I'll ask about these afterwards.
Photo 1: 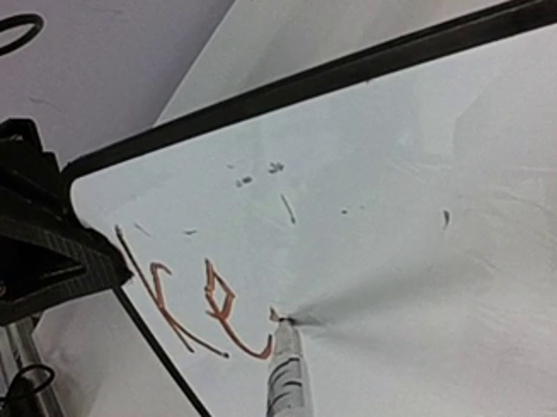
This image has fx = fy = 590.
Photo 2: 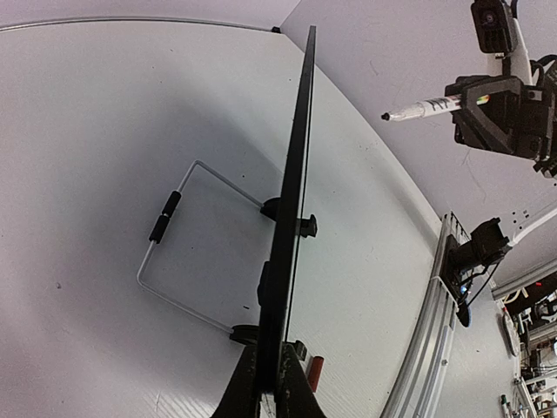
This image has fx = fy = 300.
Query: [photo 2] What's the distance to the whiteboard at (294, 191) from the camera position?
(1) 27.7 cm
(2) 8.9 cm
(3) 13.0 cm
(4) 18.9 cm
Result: 2
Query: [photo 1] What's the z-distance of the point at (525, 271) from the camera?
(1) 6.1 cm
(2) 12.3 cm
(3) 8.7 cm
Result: 2
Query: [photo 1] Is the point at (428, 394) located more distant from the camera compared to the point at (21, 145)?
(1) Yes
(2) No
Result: 2
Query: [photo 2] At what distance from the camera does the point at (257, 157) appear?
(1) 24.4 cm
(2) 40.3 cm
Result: 2
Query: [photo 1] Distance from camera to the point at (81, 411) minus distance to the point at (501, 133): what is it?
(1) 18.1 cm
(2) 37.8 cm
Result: 2
